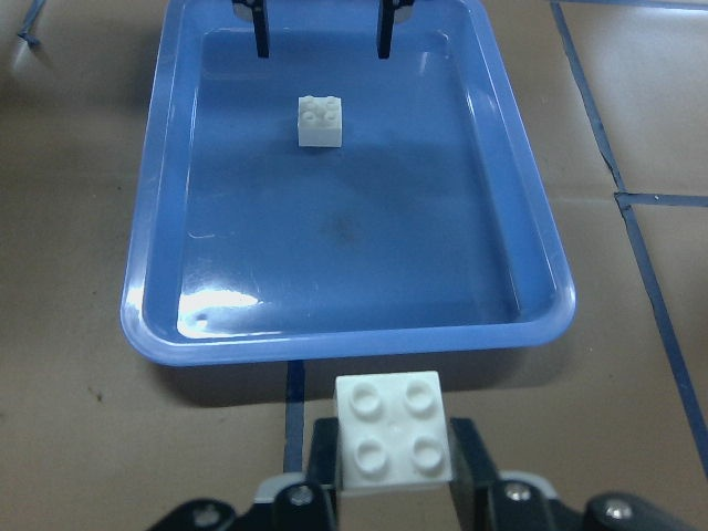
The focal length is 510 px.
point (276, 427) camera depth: 11 in
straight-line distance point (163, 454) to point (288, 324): 4 in
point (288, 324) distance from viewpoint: 12 in
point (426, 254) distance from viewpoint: 14 in
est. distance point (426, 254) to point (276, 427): 6 in
